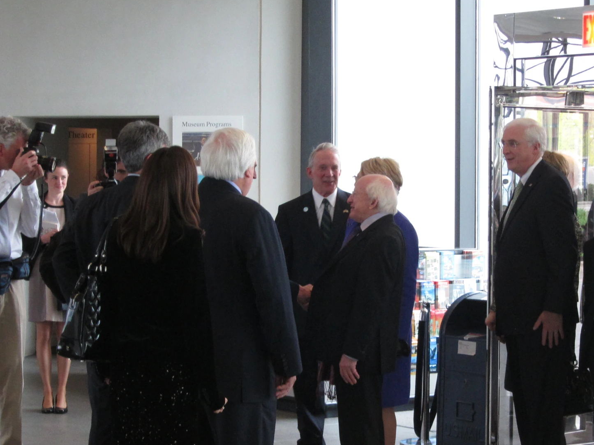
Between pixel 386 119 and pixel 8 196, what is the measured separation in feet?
18.0

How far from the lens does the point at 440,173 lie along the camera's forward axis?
9.71m

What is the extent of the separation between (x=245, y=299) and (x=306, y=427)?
2.37 metres

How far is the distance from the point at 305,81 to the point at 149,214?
756 cm

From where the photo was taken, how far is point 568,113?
5.64m

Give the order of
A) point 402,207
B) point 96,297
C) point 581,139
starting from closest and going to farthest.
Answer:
point 96,297
point 581,139
point 402,207

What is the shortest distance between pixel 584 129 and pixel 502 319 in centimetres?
148

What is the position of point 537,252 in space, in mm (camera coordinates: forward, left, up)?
(4684, -1101, -138)

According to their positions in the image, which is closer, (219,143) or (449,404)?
(219,143)

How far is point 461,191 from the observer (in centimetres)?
947

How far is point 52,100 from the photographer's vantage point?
10.7m

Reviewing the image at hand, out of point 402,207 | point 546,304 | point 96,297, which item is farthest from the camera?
point 402,207

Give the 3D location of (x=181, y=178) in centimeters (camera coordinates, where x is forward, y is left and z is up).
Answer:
(322, 36, 13)

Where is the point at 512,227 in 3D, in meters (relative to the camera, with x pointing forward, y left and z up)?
(4.78, -1.01, -0.02)

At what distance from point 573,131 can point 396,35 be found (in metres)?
4.67

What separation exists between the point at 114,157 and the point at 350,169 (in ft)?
18.7

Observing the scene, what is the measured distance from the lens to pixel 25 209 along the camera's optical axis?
5.48 m

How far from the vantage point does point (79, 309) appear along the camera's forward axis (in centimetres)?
323

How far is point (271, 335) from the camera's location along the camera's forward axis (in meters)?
3.36

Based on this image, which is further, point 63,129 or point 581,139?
point 63,129

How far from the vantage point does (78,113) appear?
35.0ft

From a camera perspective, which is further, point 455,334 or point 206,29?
point 206,29

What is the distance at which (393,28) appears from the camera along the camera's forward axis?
1013 cm
